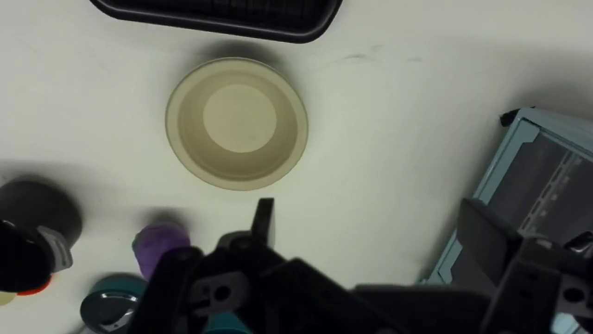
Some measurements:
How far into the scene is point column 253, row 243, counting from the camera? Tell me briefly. 116 mm or so.
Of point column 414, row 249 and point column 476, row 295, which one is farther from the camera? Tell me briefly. point column 414, row 249
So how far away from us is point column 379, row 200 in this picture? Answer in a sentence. That's 489 mm.
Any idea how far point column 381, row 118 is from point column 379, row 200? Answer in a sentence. I get 126 mm.
